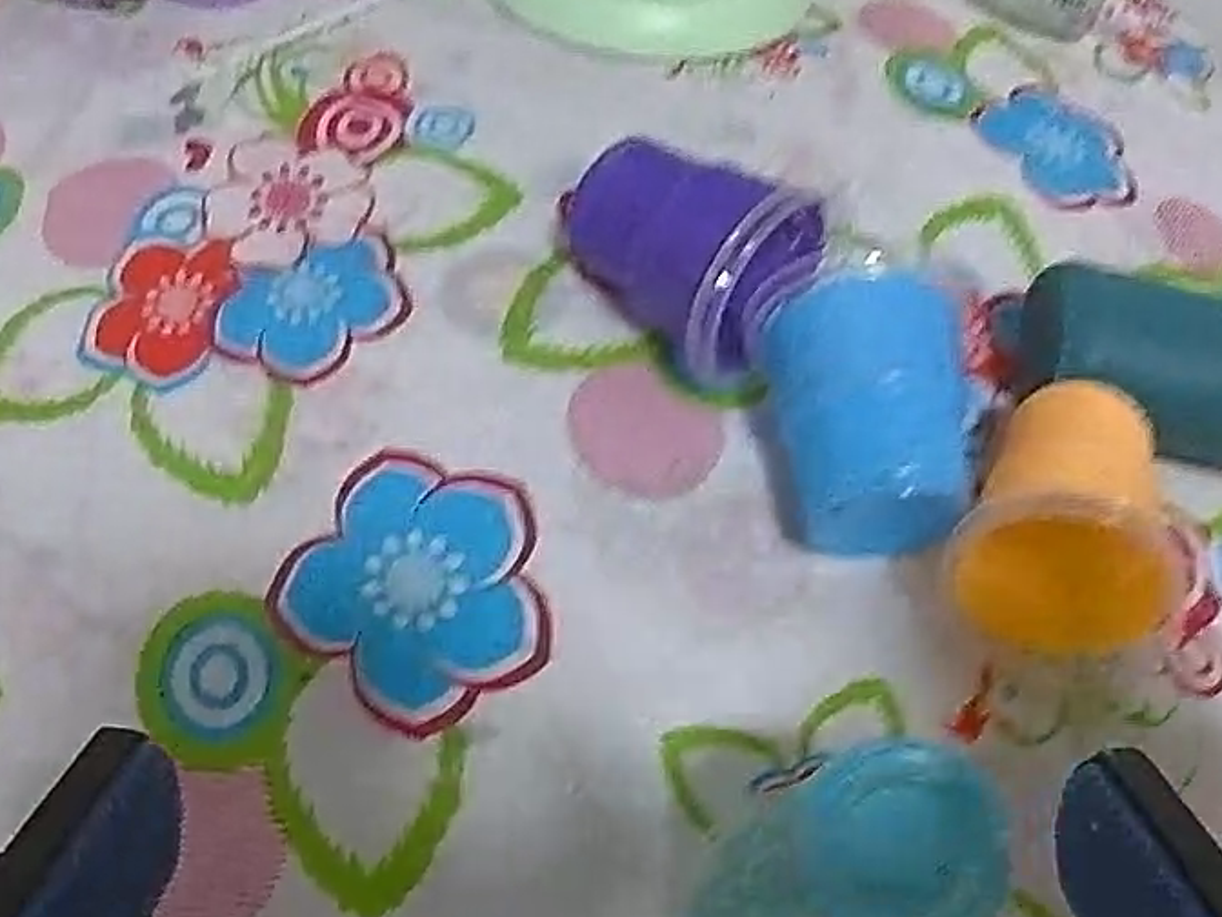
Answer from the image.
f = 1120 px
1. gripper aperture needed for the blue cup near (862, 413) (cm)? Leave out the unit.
6.4
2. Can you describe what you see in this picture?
Several colourful plastic cups, including purple, blue and orange-yellow ones, lie or stand on a flower-printed covering, with the dark tips of a gripper at the bottom corners.
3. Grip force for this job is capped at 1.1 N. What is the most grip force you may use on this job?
1.1 N
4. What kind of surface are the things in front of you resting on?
They are on a whitish covering printed with colourful flowers, leaf outlines and circles.
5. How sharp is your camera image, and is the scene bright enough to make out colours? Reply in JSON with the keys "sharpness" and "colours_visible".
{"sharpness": "somewhat soft and blurry", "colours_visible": true}
